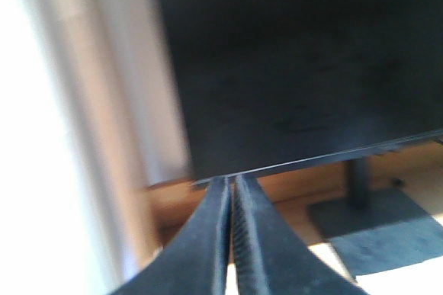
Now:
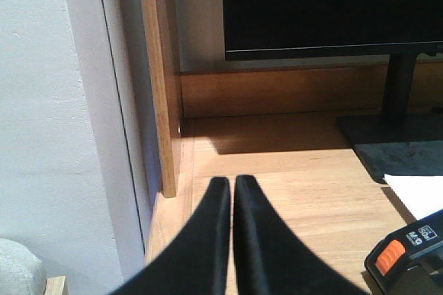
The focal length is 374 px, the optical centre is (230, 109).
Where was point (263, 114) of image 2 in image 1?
hidden
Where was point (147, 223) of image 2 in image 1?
out of view
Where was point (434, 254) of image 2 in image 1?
out of view
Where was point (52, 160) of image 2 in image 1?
out of view
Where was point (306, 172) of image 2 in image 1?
hidden
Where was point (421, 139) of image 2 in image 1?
[386, 222]
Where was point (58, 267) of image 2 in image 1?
out of view
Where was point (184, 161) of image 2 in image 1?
hidden
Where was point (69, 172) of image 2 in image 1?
out of view
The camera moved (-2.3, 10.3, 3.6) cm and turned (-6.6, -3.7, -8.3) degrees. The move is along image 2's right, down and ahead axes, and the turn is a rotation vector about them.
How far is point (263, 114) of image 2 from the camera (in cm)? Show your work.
In image 1: hidden, so can't triangulate
Depth ≈ 66.8 cm
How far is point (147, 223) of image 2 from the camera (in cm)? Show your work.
In image 1: out of view, so can't triangulate
Depth ≈ 60.8 cm
